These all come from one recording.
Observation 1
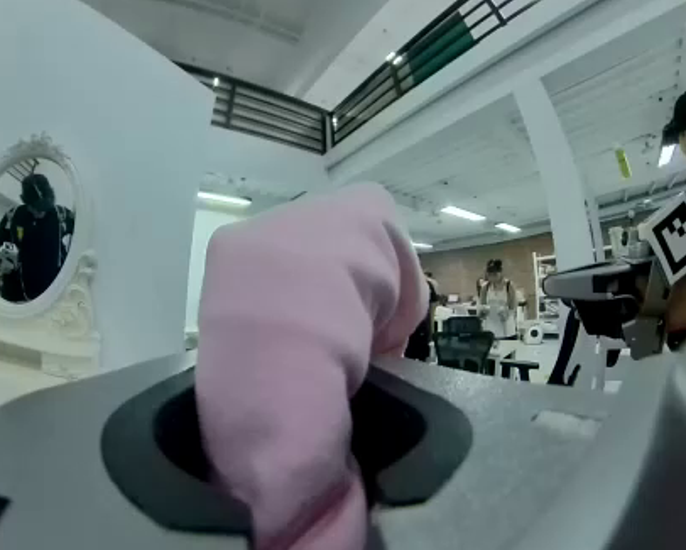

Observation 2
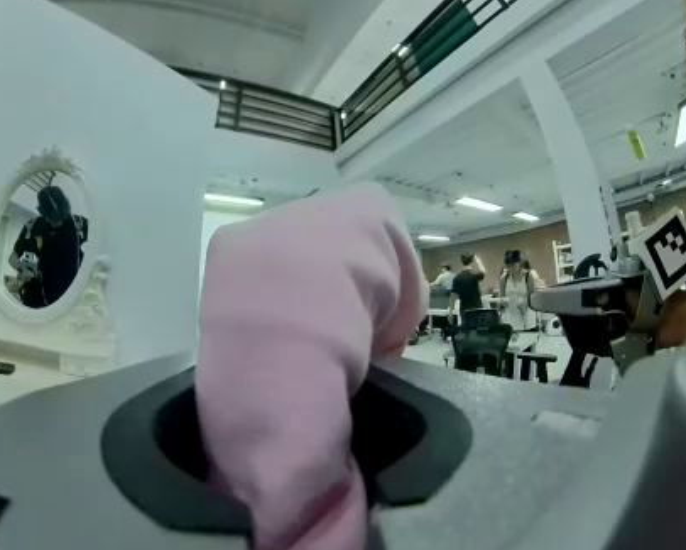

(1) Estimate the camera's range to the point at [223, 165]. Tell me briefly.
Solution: Approximately 2.57 m.
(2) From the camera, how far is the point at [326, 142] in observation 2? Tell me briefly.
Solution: Close to 3.33 m.
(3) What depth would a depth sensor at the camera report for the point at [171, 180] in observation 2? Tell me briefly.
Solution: About 0.91 m from the camera.
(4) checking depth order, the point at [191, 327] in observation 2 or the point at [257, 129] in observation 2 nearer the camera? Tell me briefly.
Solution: The point at [191, 327] in observation 2 is closer to the camera.
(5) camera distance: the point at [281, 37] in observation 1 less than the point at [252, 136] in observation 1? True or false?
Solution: false
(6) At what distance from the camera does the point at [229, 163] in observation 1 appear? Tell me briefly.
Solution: 2.63 m, roughly.
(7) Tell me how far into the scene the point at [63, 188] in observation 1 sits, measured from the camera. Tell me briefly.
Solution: It's 0.57 m away.
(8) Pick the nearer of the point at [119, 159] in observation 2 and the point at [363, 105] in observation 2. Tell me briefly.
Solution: The point at [119, 159] in observation 2 is closer to the camera.
